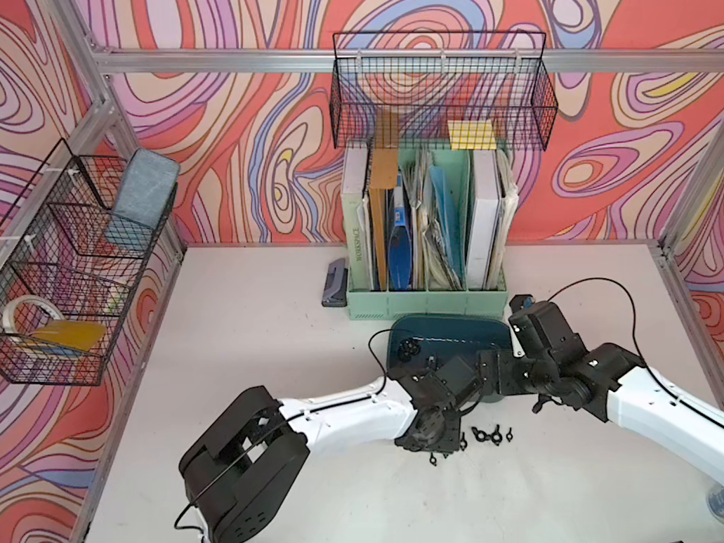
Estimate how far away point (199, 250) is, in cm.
123.9
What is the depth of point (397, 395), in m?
0.620
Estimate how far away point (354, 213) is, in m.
0.926
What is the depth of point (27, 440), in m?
0.780
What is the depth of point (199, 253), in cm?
124.1
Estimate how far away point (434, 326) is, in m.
1.060
